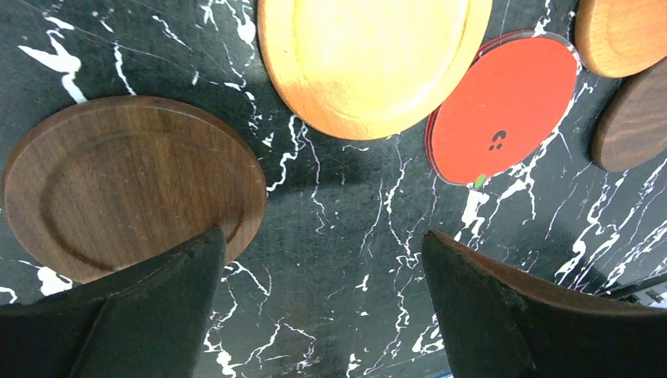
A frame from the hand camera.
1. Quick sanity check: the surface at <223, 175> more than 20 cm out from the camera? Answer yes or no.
No
